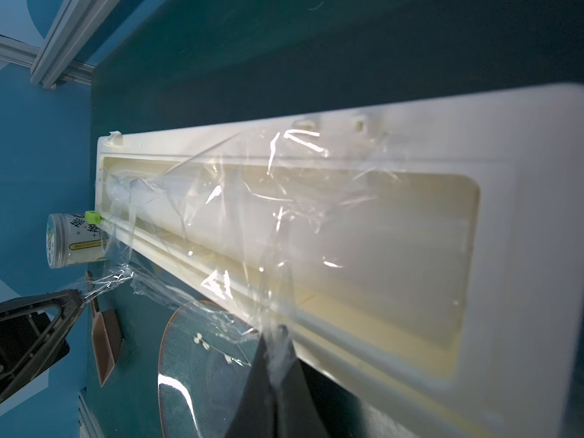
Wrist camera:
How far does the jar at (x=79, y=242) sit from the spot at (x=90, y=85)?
38.8 centimeters

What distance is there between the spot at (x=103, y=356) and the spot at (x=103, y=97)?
46.2 centimeters

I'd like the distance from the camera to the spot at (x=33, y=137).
46.1 centimeters

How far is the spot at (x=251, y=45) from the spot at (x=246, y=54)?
0.9 centimeters

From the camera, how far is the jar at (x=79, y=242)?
36.1 centimeters

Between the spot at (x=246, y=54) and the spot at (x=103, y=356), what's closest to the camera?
The spot at (x=246, y=54)

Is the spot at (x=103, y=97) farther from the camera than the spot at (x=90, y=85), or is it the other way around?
The spot at (x=90, y=85)

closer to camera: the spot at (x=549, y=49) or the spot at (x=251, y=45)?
The spot at (x=549, y=49)

